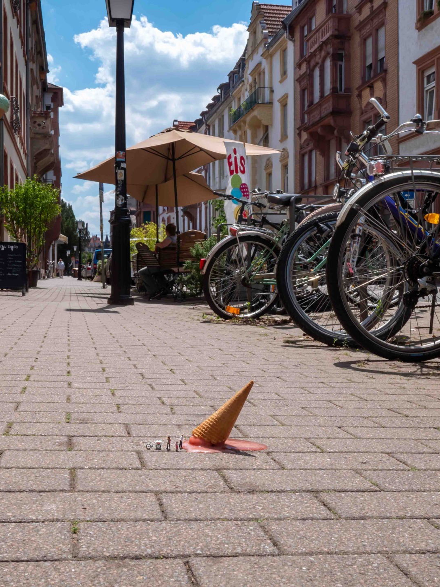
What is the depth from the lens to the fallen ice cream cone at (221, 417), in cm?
245.7
